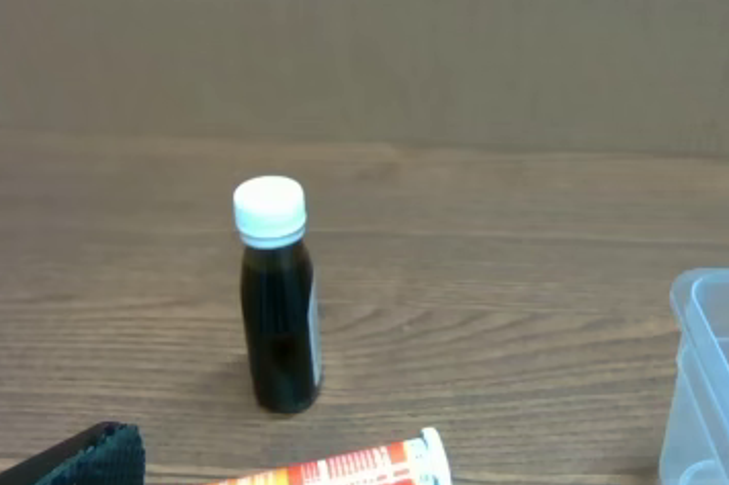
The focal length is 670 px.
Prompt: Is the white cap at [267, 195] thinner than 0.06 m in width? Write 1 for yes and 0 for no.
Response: 1

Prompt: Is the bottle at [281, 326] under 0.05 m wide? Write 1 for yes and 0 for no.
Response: 1

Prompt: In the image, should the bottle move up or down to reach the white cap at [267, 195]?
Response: Up.

